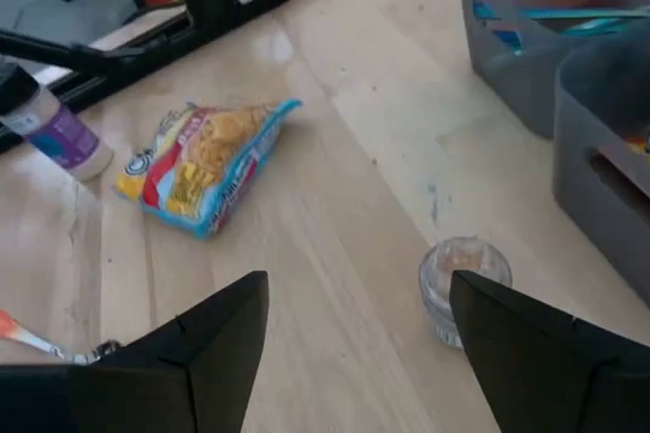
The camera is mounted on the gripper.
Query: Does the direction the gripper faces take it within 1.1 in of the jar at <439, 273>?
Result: no
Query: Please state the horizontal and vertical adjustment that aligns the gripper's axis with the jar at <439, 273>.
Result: 1.6 in to the right, then 1.0 in down
